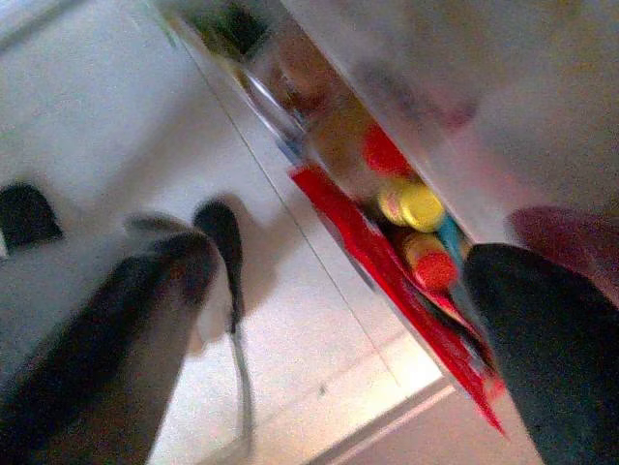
Find the depth of the point at column 43, row 154.
[1] 57.5 centimeters
[2] 41.0 centimeters
-> 1
Between the point at column 346, row 393 and the point at column 146, row 441, how far is it?
[1] 67.6 centimeters
[2] 41.6 centimeters
-> 1
Quick one: how much further out is the point at column 231, row 363 than the point at column 146, row 441?
[1] 27.9 centimeters
[2] 59.0 centimeters
-> 2
Say which is more distant from the camera: the point at column 132, row 330 or the point at column 205, row 436.
[1] the point at column 205, row 436
[2] the point at column 132, row 330
-> 1
Quick one: the point at column 570, row 359 nearer the lens than the point at column 346, row 393?
[1] Yes
[2] No
-> 1
